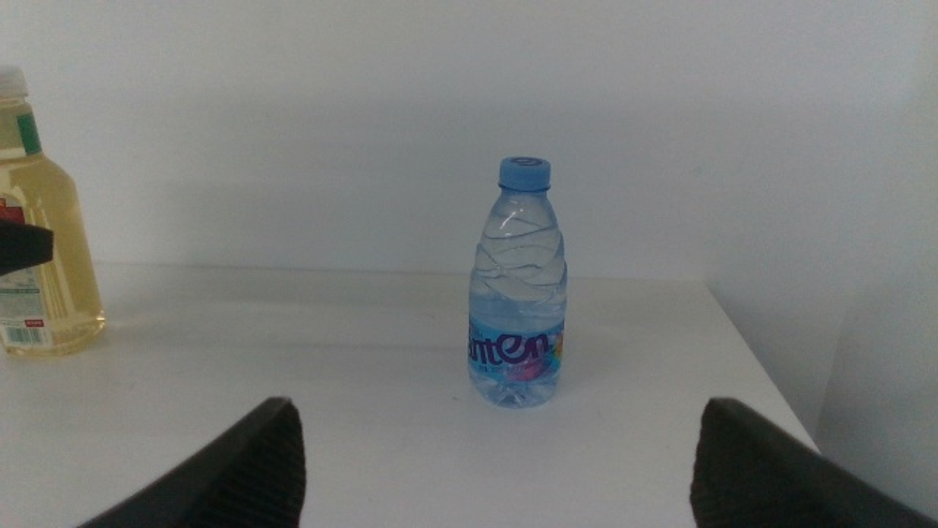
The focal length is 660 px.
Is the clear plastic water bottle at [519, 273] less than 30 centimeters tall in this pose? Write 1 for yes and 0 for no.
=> 1
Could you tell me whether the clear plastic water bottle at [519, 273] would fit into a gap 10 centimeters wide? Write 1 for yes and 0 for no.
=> 1
